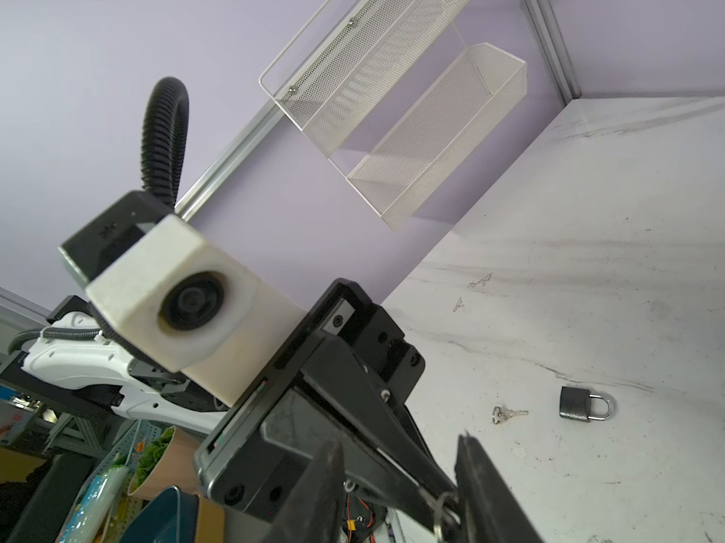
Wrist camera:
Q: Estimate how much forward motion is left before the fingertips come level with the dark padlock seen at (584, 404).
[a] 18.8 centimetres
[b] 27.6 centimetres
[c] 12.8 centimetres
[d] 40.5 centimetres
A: [a] 18.8 centimetres
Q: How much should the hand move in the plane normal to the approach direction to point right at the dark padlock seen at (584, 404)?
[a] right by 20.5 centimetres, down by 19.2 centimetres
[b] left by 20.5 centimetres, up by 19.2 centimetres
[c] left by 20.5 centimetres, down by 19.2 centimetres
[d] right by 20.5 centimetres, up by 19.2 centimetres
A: [a] right by 20.5 centimetres, down by 19.2 centimetres
